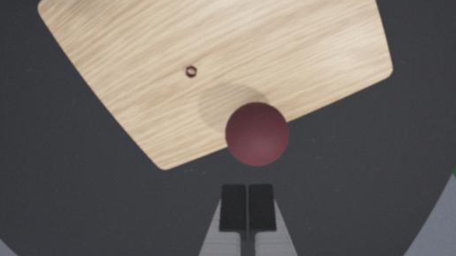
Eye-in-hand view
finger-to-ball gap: 10.0 cm
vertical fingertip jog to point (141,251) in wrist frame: down by 34.6 cm
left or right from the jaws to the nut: left
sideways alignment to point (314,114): right by 6.8 cm
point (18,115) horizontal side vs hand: left
